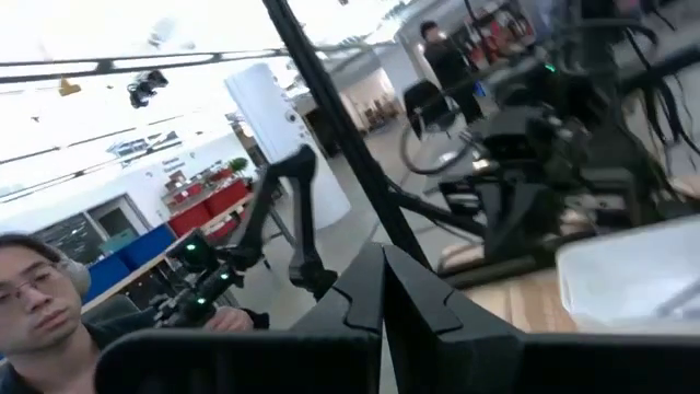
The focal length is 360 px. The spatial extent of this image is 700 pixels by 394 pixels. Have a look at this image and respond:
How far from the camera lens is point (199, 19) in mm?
3792

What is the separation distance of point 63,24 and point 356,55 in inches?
124.15

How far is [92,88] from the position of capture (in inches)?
161.15

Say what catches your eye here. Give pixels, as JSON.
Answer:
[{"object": "person", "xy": [44, 296]}]

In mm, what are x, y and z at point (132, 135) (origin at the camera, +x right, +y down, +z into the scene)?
(-2908, -864, 4708)

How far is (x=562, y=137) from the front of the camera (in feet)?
1.169

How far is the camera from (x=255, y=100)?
3.927m

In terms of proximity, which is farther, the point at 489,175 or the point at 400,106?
the point at 400,106

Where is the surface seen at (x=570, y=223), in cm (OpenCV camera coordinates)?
(39.5, 4.3, 63.3)

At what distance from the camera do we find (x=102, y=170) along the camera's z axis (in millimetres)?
4521

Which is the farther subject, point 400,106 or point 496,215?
point 400,106

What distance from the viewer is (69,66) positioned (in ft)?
10.739

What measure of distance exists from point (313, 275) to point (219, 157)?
4757 mm

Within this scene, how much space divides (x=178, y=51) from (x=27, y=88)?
1.539 meters

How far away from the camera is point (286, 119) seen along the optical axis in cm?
404.6

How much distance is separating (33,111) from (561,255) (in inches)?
198.44

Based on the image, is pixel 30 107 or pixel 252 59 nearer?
pixel 30 107

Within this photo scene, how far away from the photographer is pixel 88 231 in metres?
4.321
